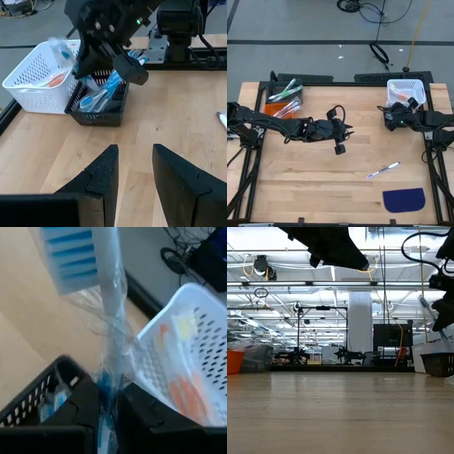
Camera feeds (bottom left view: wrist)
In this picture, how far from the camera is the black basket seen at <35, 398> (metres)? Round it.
0.16 metres
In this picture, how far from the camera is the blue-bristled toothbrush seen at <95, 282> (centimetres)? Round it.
9 centimetres
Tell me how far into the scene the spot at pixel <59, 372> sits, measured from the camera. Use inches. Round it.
7 inches
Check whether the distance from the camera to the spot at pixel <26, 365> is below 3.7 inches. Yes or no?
No
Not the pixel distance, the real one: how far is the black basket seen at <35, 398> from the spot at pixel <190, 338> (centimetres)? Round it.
17 centimetres
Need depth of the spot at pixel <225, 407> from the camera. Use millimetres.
299 millimetres
